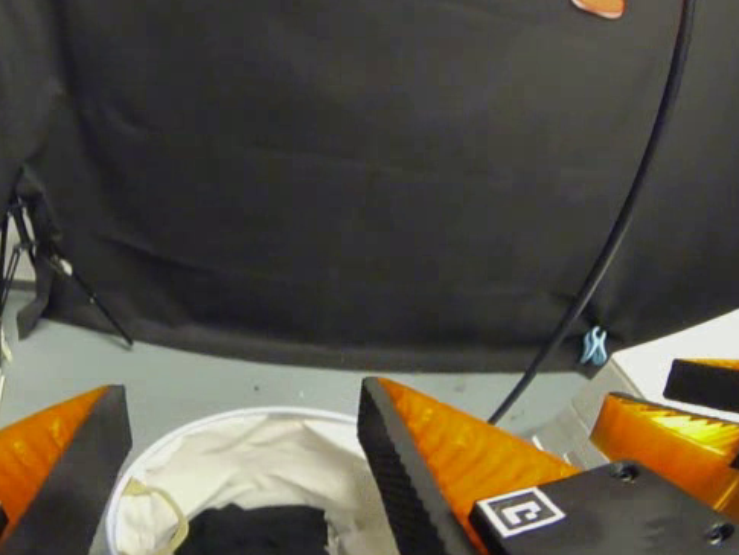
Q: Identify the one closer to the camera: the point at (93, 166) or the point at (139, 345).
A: The point at (93, 166).
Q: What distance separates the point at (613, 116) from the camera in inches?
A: 33.0 in.
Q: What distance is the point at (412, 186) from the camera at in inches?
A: 34.2 in.
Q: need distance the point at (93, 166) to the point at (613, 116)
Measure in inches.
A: 39.5 in.
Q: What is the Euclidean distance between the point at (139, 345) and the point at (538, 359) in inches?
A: 31.8 in.
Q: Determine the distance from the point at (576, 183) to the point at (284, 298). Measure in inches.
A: 25.7 in.
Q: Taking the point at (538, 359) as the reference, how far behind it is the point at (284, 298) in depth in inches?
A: 12.6 in.
